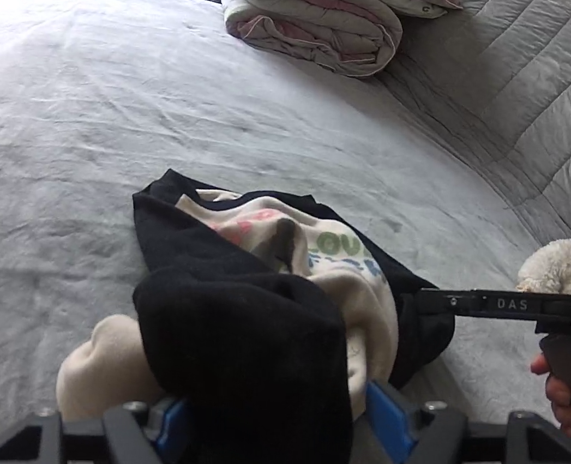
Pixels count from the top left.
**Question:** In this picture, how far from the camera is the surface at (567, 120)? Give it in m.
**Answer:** About 0.776 metres from the camera.

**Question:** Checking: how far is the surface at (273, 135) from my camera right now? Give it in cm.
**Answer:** Somewhere near 57.3 centimetres.

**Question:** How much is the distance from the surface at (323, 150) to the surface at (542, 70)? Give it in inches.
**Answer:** That's roughly 28.5 inches.

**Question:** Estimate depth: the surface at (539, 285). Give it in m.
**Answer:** The depth is 0.549 metres.

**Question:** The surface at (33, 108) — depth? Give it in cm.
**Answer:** That's 39.1 centimetres.

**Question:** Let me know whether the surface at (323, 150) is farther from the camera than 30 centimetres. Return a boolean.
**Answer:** true

